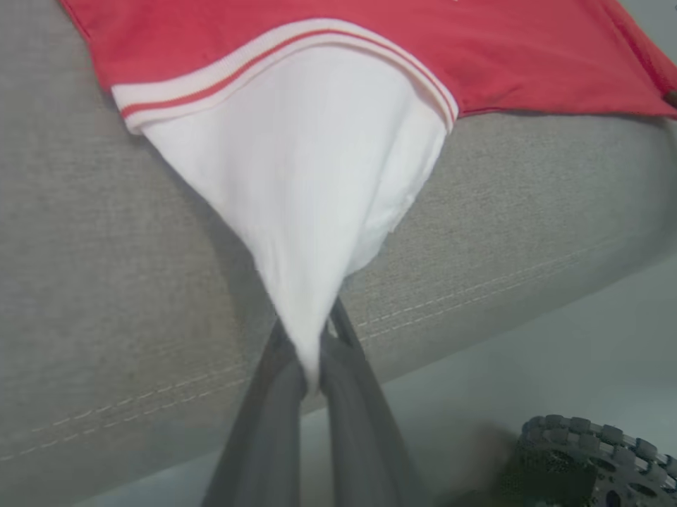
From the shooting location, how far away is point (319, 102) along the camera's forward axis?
12.3cm

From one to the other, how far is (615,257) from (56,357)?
0.320 metres

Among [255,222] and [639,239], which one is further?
[639,239]

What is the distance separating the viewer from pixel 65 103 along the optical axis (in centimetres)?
11.5

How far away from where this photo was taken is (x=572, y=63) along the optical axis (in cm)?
23.9

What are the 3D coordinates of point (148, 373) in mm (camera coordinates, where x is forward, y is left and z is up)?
(112, 64, -41)

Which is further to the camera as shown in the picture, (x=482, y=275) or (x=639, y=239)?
(x=639, y=239)

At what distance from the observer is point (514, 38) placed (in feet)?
0.718

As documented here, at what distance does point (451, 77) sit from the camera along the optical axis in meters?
0.189

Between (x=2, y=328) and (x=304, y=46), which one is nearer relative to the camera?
(x=2, y=328)

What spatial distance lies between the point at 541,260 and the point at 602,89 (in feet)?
0.462

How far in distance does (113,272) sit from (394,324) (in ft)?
0.379

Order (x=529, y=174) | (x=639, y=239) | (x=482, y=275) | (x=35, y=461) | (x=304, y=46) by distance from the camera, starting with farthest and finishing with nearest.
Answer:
(x=639, y=239) > (x=529, y=174) > (x=482, y=275) > (x=304, y=46) > (x=35, y=461)

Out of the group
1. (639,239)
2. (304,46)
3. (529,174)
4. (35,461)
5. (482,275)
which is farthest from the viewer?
(639,239)

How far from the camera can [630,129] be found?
0.278 metres

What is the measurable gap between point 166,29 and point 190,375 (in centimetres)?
13.2

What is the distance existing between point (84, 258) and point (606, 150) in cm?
32.3

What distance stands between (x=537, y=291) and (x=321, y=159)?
0.547 feet

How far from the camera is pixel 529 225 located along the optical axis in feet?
0.686

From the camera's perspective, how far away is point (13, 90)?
0.109m

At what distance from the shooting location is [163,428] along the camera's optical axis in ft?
0.368

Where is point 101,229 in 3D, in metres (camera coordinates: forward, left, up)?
(0.112, 0.080, 0.008)

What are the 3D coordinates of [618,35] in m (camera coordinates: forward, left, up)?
(0.285, -0.224, 0.175)
